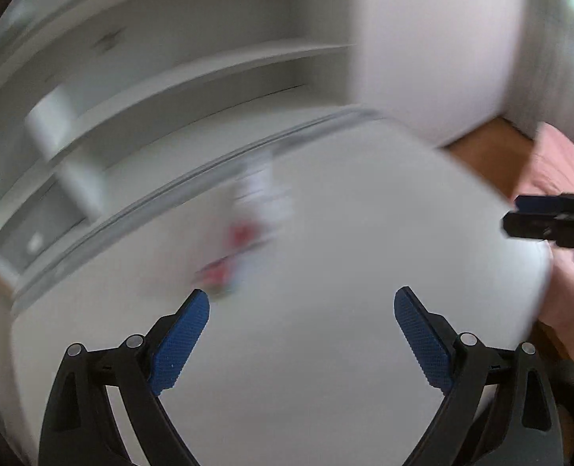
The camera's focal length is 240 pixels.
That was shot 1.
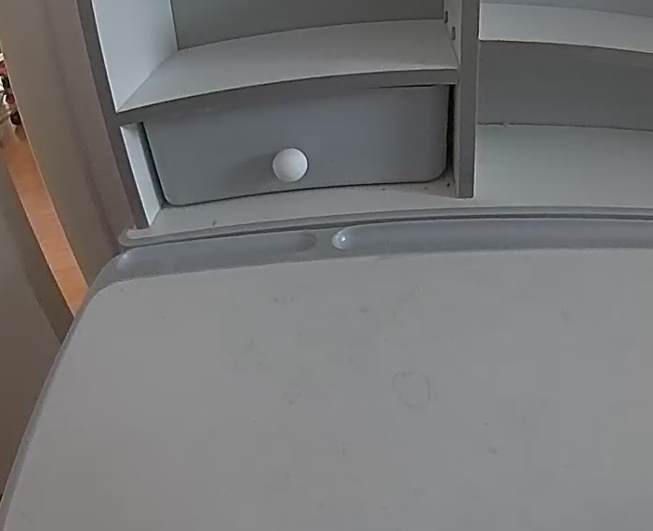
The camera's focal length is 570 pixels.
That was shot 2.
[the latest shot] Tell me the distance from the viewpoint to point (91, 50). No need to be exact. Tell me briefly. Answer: Roughly 361 mm from the viewpoint.
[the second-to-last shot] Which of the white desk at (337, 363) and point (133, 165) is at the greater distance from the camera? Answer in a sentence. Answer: Point (133, 165) is the farther one.
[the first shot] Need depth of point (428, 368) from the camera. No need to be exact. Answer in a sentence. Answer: It's 67 mm away.
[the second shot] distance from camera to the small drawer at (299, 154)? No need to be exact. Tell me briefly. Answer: Approximately 415 mm.
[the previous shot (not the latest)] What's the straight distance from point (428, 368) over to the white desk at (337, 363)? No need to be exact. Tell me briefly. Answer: 110 mm
